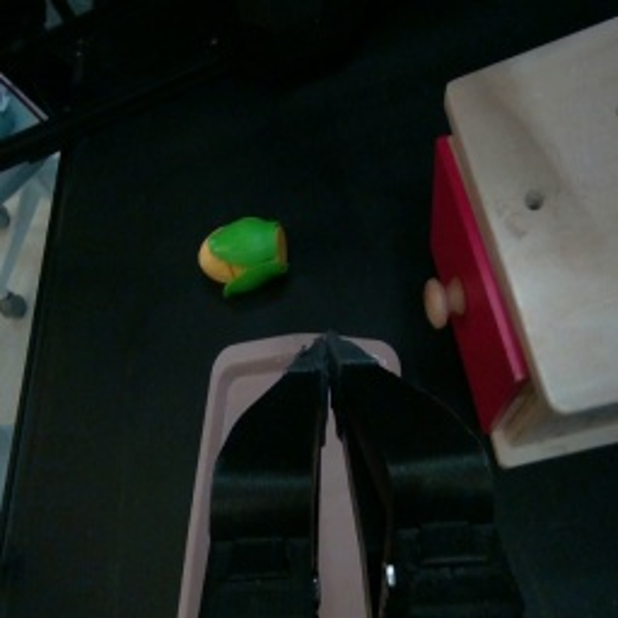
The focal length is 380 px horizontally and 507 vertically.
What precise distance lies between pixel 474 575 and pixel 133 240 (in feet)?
1.32

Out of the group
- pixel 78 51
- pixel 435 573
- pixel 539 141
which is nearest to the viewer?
pixel 435 573

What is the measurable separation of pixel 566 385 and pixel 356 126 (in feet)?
0.92

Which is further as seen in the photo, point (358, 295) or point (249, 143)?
point (249, 143)

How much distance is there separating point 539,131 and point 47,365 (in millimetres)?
425

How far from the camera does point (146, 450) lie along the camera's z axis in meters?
0.31

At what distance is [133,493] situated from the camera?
295 millimetres

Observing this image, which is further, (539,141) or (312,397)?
(539,141)

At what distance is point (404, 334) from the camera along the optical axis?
0.950 feet

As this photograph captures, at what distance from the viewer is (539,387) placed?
0.16m

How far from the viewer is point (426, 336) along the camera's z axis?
0.28 m

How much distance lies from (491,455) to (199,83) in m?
0.43

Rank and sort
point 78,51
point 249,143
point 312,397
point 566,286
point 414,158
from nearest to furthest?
point 312,397 < point 566,286 < point 414,158 < point 249,143 < point 78,51

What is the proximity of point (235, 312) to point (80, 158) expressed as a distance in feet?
0.97

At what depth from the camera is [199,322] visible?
339 millimetres

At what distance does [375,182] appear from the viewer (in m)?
0.35

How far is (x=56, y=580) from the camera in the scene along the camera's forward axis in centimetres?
28.6

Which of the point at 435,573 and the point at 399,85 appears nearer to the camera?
the point at 435,573

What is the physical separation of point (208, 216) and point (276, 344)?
0.463 feet

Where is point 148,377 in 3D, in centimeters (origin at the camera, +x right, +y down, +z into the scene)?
(-14.2, 4.6, 33.0)

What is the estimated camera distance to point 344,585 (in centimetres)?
23.9

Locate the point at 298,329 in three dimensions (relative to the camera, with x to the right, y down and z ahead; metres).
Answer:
(-0.011, 0.014, 0.313)

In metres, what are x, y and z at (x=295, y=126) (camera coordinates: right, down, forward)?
(-0.016, -0.142, 0.397)
